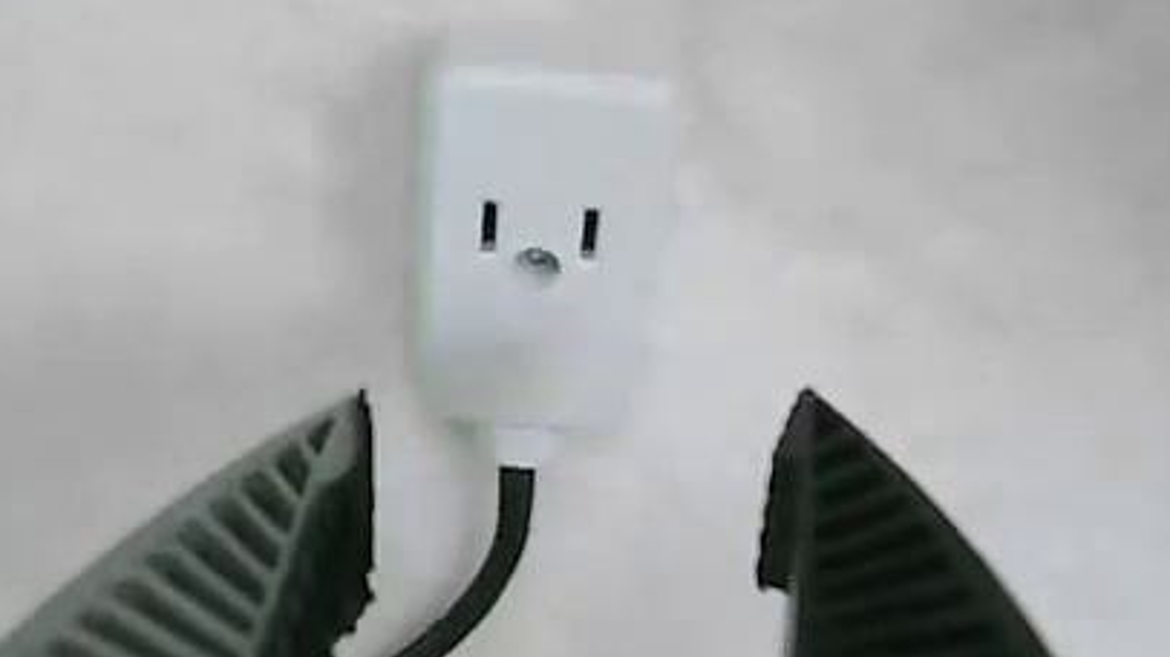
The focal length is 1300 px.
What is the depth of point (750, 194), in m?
0.172
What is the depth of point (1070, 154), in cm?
16.9
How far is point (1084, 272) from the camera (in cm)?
17.4
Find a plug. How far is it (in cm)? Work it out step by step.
Location: (548, 162)
Edge pixels: (416, 251), (657, 274)
Size in pixels = sqrt((657 - 416)**2 + (274 - 251)**2) = 242 px
Actual size ~ 3.0 cm
Depth = focal length * actual size / size in pixels = 1300 * 3.0 / 242 = 16.1 cm
